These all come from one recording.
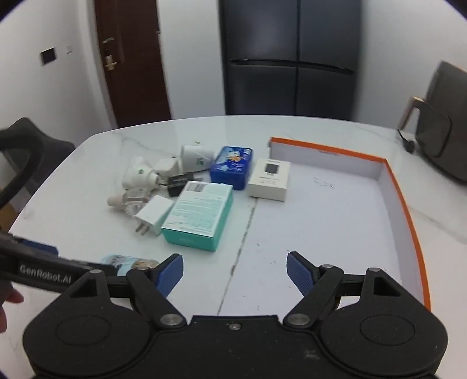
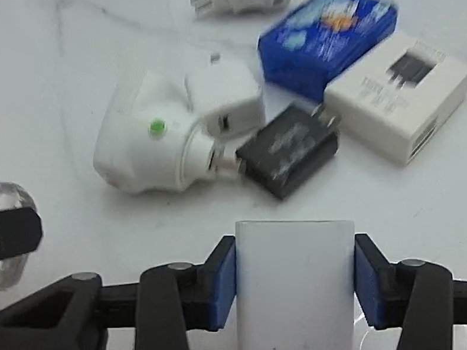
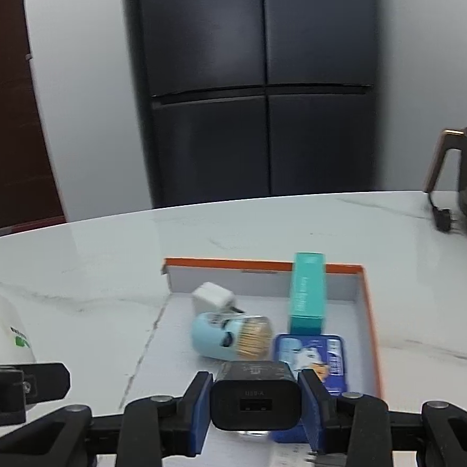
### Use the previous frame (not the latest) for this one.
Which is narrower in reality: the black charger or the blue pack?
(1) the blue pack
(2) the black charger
(2)

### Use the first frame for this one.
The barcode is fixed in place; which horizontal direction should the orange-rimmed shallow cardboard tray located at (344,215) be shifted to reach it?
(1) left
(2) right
(1)

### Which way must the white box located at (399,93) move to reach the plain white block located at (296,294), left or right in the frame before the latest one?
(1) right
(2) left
(2)

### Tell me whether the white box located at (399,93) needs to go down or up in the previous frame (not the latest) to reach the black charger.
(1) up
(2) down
(2)

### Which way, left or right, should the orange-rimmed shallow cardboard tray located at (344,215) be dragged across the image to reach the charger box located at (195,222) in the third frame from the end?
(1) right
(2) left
(2)

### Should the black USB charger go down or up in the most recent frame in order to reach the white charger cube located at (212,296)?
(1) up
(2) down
(1)

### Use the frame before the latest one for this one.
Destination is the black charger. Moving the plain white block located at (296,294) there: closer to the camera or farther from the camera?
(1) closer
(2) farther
(2)

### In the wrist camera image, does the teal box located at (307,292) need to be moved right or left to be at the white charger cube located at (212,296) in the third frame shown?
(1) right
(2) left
(2)

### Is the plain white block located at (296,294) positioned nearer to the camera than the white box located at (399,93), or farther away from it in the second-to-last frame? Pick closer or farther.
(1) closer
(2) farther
(1)

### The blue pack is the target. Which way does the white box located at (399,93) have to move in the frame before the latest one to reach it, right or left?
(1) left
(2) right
(1)

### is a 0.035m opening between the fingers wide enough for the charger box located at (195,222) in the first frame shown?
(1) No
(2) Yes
(1)

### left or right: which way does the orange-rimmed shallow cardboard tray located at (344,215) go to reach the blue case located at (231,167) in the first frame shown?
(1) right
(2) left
(2)

